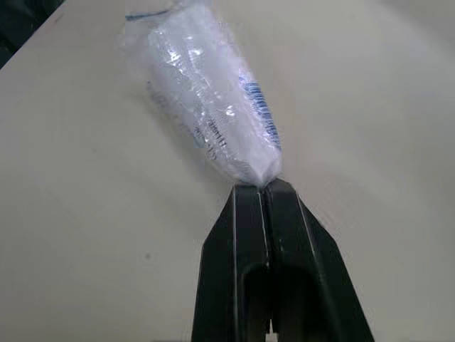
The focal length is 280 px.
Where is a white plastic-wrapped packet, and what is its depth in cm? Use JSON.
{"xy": [201, 81], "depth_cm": 10.5}
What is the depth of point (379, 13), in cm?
13.5
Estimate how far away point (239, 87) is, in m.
0.102
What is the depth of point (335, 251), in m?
0.064
